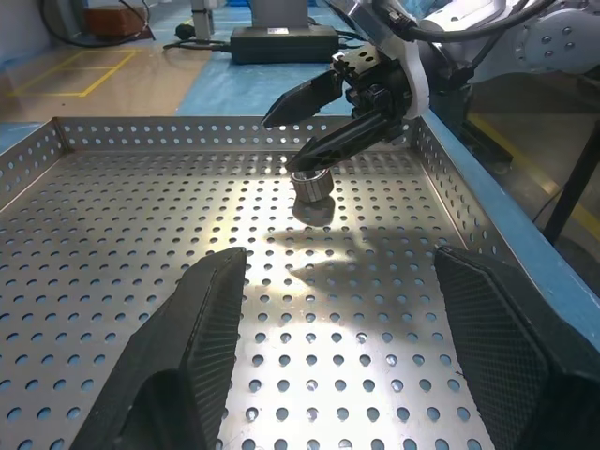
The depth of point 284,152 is 38.9 cm.
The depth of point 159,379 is 6.0 cm.
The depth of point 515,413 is 6.7 cm.
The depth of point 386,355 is 19.9 cm.
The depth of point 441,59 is 27.1 cm.
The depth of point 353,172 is 35.8 cm.
